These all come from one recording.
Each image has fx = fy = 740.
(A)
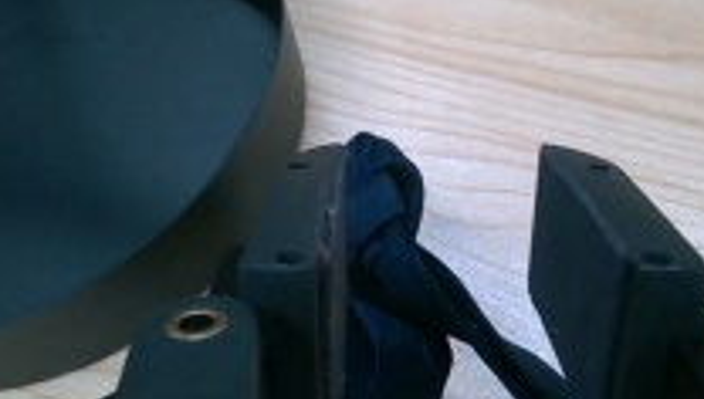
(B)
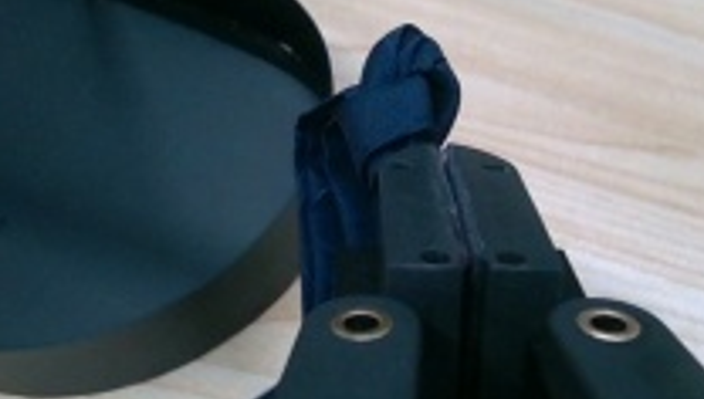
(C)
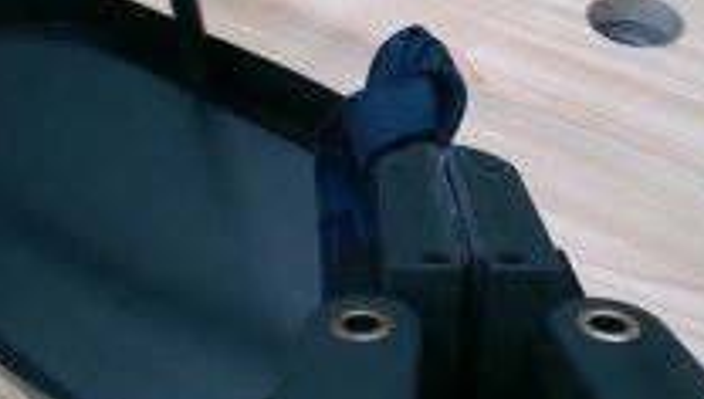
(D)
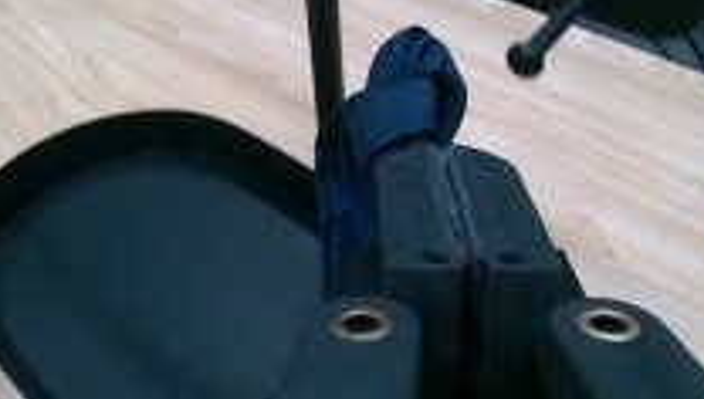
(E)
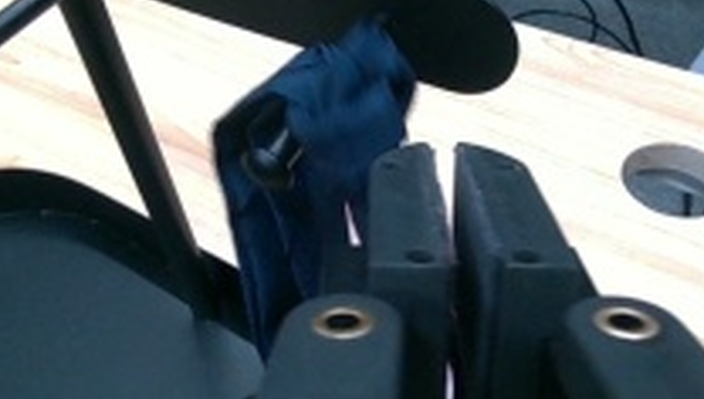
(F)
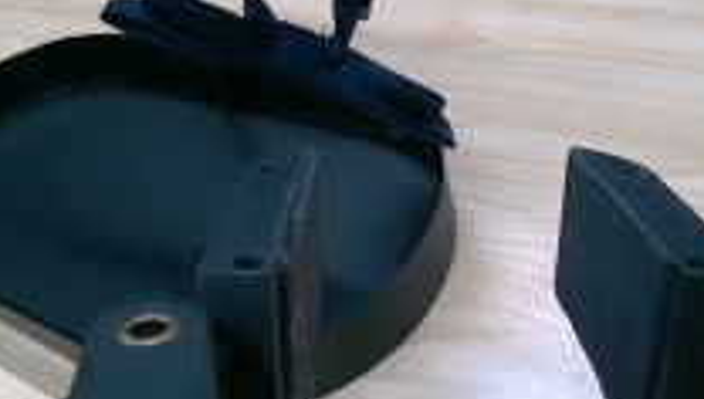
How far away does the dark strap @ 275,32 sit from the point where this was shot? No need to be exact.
The z-distance from the camera to the dark strap @ 275,32 is 9 inches.
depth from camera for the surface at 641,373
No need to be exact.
The distance between the camera and the surface at 641,373 comes out to 3 inches.
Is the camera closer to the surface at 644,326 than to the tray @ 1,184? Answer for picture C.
Yes.
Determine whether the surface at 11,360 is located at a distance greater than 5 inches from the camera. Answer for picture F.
Yes.
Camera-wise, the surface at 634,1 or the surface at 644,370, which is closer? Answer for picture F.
Between the surface at 634,1 and the surface at 644,370, the lens is nearest to the surface at 644,370.
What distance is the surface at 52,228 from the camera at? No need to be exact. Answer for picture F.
Relative to the camera, the surface at 52,228 sits at a depth of 13 inches.
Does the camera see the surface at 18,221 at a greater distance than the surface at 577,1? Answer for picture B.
No.
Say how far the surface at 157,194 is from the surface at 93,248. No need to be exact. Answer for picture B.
The 3D distance between the surface at 157,194 and the surface at 93,248 comes to 1 inch.
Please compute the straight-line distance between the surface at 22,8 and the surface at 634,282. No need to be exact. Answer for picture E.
From the surface at 22,8 to the surface at 634,282 it is 10 inches.
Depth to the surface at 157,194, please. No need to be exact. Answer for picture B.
Looking through the camera, the surface at 157,194 is about 9 inches away.
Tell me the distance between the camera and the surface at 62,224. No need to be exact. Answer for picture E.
Along the camera's viewing axis, the surface at 62,224 is 14 inches out.
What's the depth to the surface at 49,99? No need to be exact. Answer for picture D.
In camera coordinates, the surface at 49,99 has a depth of 18 inches.
